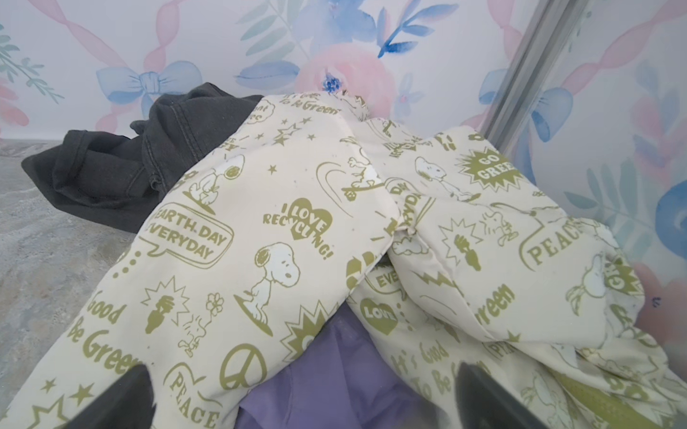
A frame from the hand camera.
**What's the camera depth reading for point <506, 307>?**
226 mm

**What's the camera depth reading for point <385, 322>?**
234 mm

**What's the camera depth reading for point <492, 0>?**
404 mm

